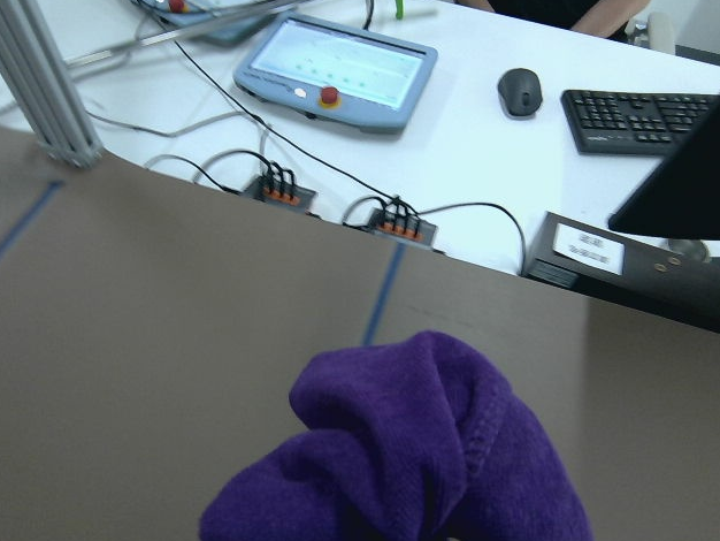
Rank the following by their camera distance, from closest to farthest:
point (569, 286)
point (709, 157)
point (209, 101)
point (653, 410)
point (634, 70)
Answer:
point (709, 157) < point (653, 410) < point (569, 286) < point (209, 101) < point (634, 70)

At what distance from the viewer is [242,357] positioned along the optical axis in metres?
0.510

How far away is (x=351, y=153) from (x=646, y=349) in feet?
1.592

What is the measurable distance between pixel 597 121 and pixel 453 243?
35.9 centimetres

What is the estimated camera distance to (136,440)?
461 millimetres

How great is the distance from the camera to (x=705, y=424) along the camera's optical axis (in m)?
0.498

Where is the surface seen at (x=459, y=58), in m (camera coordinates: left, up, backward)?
(-0.181, 0.387, -0.968)

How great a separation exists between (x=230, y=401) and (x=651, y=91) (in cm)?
90.1

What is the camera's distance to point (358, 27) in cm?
98.4

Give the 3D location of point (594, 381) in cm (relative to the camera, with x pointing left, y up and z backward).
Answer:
(-22.7, -10.8, -51.6)

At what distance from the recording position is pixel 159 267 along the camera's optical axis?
22.07 inches

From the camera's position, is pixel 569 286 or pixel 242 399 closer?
pixel 242 399

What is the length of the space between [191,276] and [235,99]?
0.424m

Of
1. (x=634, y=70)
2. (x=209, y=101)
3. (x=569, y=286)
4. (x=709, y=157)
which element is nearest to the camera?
(x=709, y=157)

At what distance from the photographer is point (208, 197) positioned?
0.617 m

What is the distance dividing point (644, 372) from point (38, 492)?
557mm

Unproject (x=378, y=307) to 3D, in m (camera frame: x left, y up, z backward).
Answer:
(-0.020, -0.039, -0.550)

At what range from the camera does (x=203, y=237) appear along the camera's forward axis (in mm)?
586

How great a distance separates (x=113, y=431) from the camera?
46.5 centimetres

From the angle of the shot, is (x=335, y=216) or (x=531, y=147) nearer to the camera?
(x=335, y=216)

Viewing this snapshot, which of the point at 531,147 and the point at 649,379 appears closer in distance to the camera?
the point at 649,379

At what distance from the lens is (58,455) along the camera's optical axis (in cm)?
45.1

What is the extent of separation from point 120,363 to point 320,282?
0.207 meters
